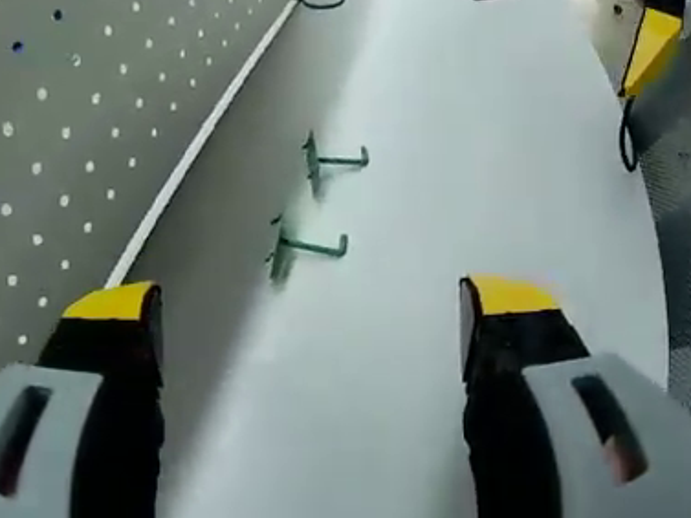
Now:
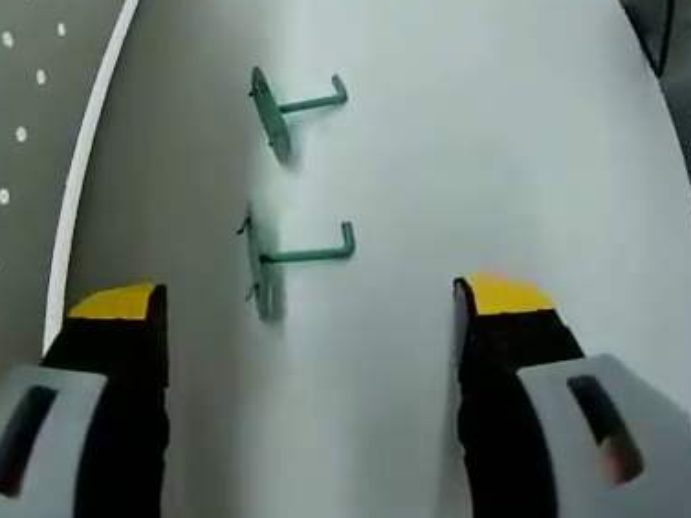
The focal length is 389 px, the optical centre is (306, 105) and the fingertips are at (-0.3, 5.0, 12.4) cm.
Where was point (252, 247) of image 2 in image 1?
[278, 231]
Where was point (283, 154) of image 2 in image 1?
[315, 186]
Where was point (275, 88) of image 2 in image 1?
[319, 147]
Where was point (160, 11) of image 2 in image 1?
[246, 104]
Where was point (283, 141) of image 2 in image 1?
[316, 179]
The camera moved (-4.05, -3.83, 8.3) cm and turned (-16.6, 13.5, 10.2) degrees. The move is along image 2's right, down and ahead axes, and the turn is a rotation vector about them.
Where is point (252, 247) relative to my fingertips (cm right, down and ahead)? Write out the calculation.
In image 1: (278, 231)
Lens distortion: small
Without the rotation = (278, 231) rotated by (16.6, -13.5, -10.2) degrees = (199, 128)
Disparity in y = 128 - 247 = -119 px
Pixels from centre = 128 - 105 = 23 px
Depth = (focal length * move down - pixels from centre * move ahead) / disparity = (389 * (-3.83) - 23 * 8.3) / (-119) = (-1489.87 - 190.9) / (-119) = -1680.77 / (-119) = 14.1 cm
Right of the camera ~ -2.1 cm
Down from the camera ~ 5.5 cm
Offset = (right, down, depth) - fingertips = (-2.1, 5.5, 14.1) - (-0.3, 5.0, 12.4) = (-1.8, 0.5, 1.7) cm
Between the fingers? no
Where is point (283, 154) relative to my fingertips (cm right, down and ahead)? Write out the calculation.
In image 1: (315, 186)
Lens distortion: small
Without the rotation = (315, 186) rotated by (16.6, -13.5, -10.2) degrees = (227, 78)
Disparity in y = 78 - 154 = -76 px
Pixels from centre = 78 - 105 = -27 px
Depth = (focal length * move down - pixels from centre * move ahead) / disparity = (389 * (-3.83) - (-27) * 8.3) / (-76) = (-1489.87 - (-224.1)) / (-76) = -1265.77 / (-76) = 16.7 cm
Right of the camera = (x - centre x) * depth / focal length = (283 - 306) * 16.7 / 389 = -1.0 cm
Down from the camera = (y - centre y) * depth / focal length = (154 - 105) * 16.7 / 389 = 2.1 cm
Offset = (right, down, depth) - fingertips = (-1.0, 2.1, 16.7) - (-0.3, 5.0, 12.4) = (-0.7, -2.9, 4.3) cm
Between the fingers? no
